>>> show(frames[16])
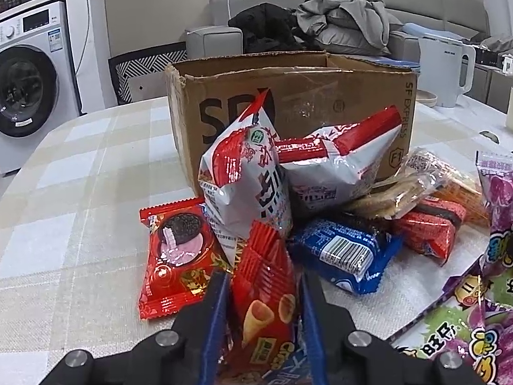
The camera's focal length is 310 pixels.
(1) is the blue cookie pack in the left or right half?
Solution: right
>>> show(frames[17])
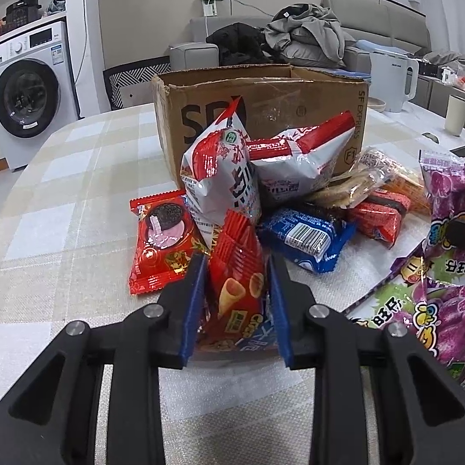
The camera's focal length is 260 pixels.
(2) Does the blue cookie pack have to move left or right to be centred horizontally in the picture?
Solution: left
